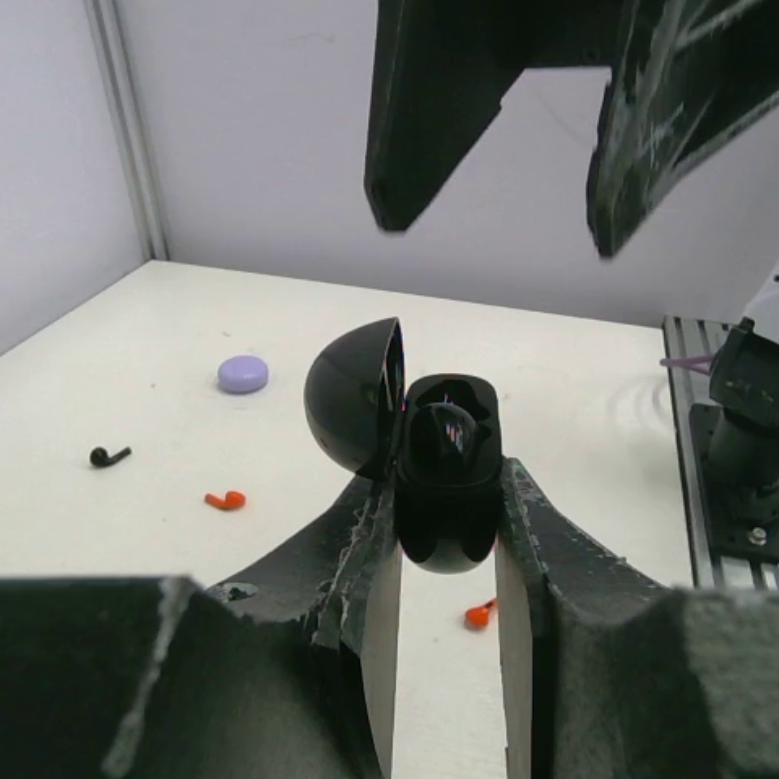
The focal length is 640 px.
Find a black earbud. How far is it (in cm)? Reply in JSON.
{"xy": [98, 455], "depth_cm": 53.3}
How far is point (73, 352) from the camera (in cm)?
68.6
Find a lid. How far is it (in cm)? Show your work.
Position in the image: (354, 382)
Edge pixels: (305, 399), (403, 399)
Span in pixels = 403 - 305 = 98 px
Real span ≈ 2.0 cm
Depth = focal length · real span / span in pixels = 640 · 2.0 / 98 = 13.1 cm
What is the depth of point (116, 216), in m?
0.842
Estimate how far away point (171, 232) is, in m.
0.913
